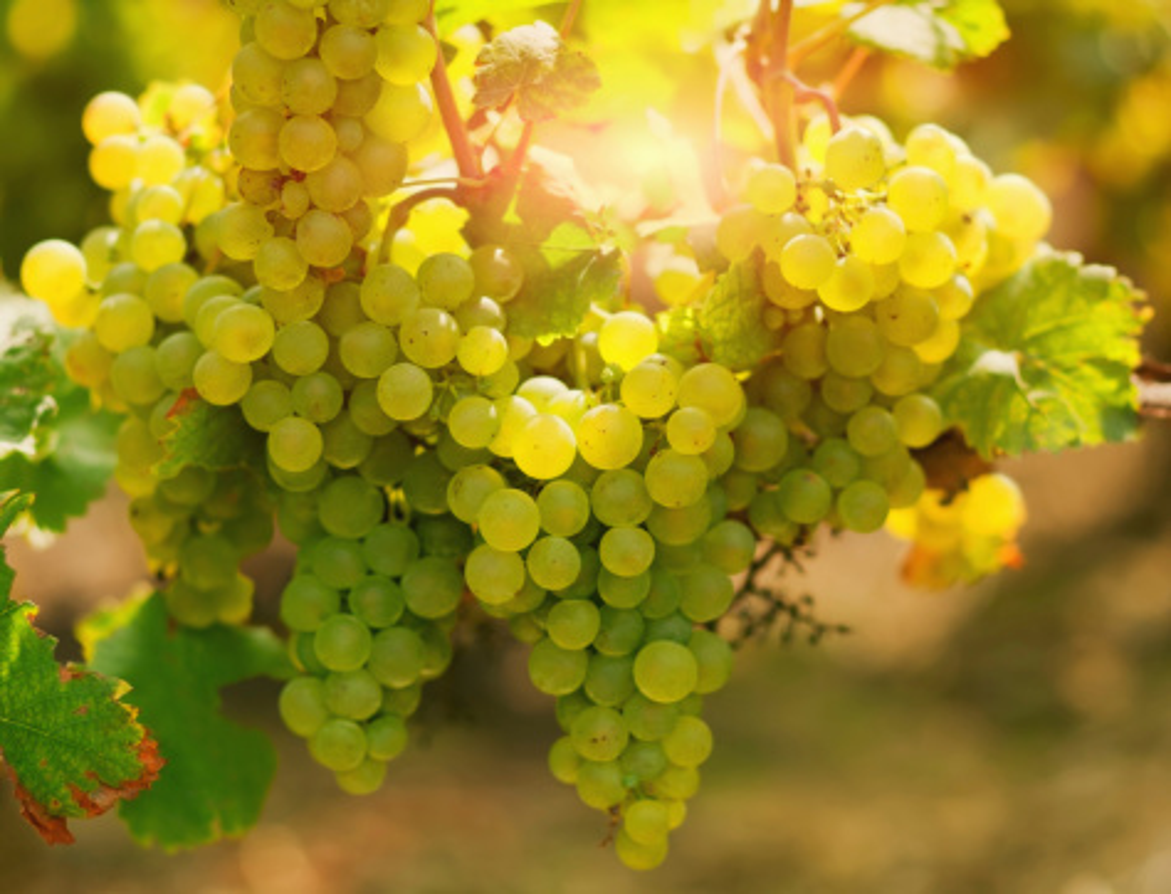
### How long is the green grape at <710, 660> please in cm? Just the number.
1.4

### Distance, the green leaf at <191, 719> to the green grape at <710, 660> in cm? Just the number.
15.9

### Is it the green grape at <710, 660> or the green leaf at <191, 719> that's farther from the camera?
green leaf

